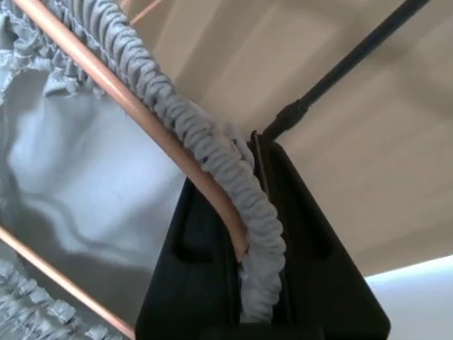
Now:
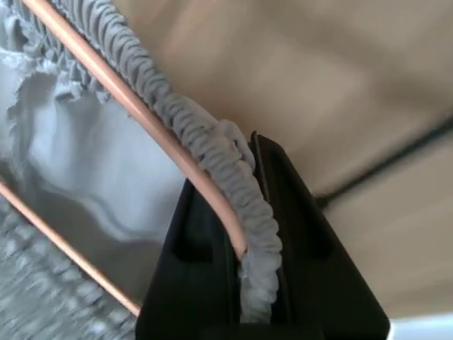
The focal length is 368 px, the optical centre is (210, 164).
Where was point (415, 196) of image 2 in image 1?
[374, 146]
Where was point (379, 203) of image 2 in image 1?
[344, 154]
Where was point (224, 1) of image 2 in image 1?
out of view
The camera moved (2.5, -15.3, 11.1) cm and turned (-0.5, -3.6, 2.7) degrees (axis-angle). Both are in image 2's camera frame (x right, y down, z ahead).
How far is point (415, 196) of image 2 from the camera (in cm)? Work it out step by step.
Match in image 1: (374, 146)
Lens distortion: small
Corrected for the turn = (374, 146) rotated by (0.5, 3.6, -2.7) degrees = (401, 134)
Shift in y = 134 - 196 = -62 px
Pixels from centre = 134 - 164 = -30 px
Depth = (focal length * move down - pixels from centre * move ahead) / shift = (368 * (-15.3) - (-30) * 11.1) / (-62) = (-5630.4 - (-333)) / (-62) = -5297.4 / (-62) = 85.4 cm
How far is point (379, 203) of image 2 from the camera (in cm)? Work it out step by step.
Match in image 1: (344, 154)
Lens distortion: small
Corrected for the turn = (344, 154) rotated by (0.5, 3.6, -2.7) degrees = (370, 143)
Shift in y = 143 - 203 = -60 px
Pixels from centre = 143 - 164 = -21 px
Depth = (focal length * move down - pixels from centre * move ahead) / shift = (368 * (-15.3) - (-21) * 11.1) / (-60) = (-5630.4 - (-233.1)) / (-60) = -5397.3 / (-60) = 90.0 cm
